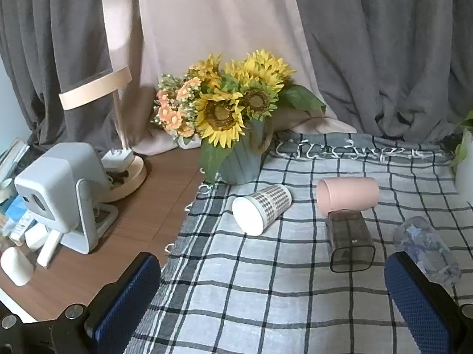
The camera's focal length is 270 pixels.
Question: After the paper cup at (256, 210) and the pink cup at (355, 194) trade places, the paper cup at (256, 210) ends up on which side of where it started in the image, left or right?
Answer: right

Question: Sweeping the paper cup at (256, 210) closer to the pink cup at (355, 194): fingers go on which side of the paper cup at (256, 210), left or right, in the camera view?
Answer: left

